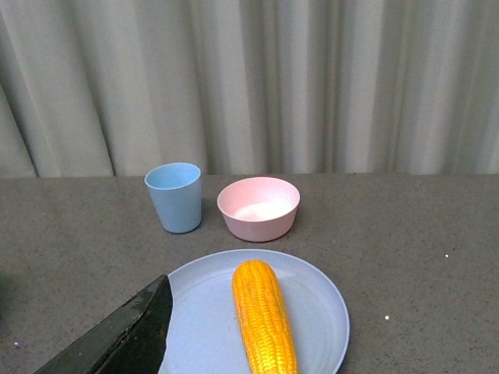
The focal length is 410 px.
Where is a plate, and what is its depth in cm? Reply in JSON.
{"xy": [315, 344], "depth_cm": 40.4}
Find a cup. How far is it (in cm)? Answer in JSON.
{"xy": [175, 197], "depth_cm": 55.0}
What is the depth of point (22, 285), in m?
0.50
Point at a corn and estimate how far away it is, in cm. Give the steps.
Location: (265, 327)
Opposite edges: (241, 335), (290, 324)
Size in pixels = √((290 − 241)² + (335 − 324)²) = 50 px
Real size ≈ 4.7 cm
Depth = focal length × real size ÷ size in pixels = 410 × 4.7 ÷ 50 = 38.5 cm
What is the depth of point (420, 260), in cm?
52.5
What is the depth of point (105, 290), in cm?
49.1
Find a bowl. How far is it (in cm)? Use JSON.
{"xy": [259, 206], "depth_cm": 63.6}
